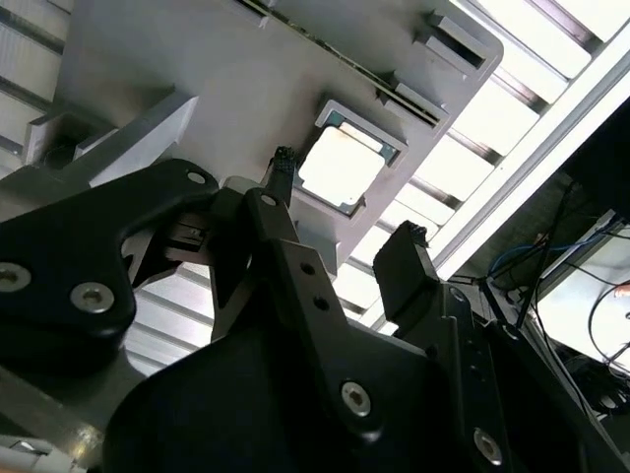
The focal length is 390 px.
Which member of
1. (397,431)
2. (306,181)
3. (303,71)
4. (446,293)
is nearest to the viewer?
(397,431)

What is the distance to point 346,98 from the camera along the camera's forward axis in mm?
232

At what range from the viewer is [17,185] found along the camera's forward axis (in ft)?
0.380

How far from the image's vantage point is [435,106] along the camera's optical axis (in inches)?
8.35

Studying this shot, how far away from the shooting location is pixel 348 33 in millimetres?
214

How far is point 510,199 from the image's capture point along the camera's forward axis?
0.898ft

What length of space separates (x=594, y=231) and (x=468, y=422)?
3.663ft

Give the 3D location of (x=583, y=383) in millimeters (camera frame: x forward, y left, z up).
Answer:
(1571, -1098, -607)

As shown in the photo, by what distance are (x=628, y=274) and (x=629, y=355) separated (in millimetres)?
399

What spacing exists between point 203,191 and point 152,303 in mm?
264

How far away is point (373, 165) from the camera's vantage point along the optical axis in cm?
23.9

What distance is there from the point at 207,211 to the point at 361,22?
0.162m

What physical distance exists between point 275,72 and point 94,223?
175 millimetres

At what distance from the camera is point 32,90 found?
24.0 centimetres

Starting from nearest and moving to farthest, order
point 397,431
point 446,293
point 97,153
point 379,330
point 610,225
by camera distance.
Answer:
point 397,431
point 446,293
point 97,153
point 379,330
point 610,225

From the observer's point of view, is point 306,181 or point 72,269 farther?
point 306,181

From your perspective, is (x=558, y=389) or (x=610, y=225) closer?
(x=558, y=389)

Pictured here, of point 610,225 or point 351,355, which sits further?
point 610,225

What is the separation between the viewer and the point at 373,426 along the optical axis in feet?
0.199

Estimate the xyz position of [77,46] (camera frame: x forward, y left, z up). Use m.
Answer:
(0.221, 0.135, 0.107)

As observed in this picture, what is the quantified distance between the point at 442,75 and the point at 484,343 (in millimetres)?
176

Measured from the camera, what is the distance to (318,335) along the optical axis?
0.071m

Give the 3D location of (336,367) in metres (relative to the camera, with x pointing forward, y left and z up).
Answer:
(0.067, -0.004, -0.023)
